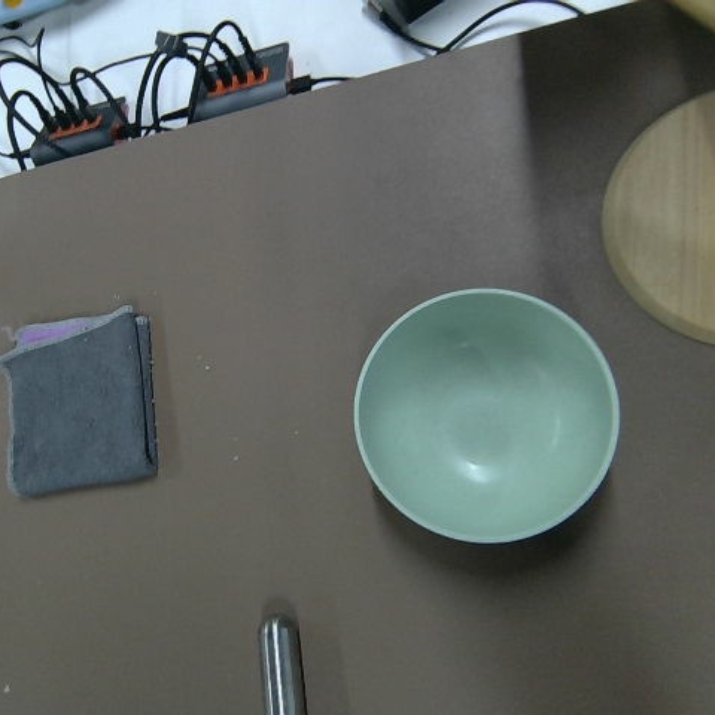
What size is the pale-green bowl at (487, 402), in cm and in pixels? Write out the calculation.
Physical size ≈ 13.3 cm
Edges: (355, 415), (618, 415)
Size in pixels = 618 - 355 = 263 px
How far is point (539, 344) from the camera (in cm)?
38.0
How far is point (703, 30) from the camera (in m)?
0.41
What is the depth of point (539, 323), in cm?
37.0
